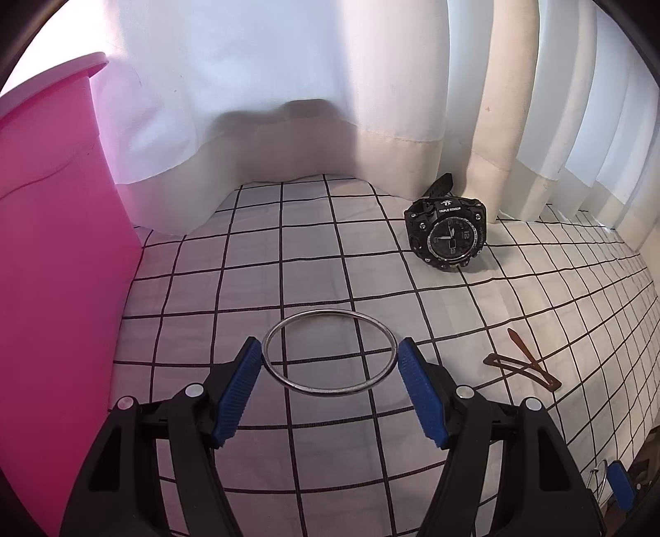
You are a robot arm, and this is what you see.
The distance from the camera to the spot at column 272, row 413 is 12.3cm.
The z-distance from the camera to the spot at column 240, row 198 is 23.9cm.
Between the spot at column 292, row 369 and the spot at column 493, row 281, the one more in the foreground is the spot at column 292, row 369.
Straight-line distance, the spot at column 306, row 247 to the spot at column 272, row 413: 12.3cm.
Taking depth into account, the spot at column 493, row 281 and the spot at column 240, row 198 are 25.1cm apart.
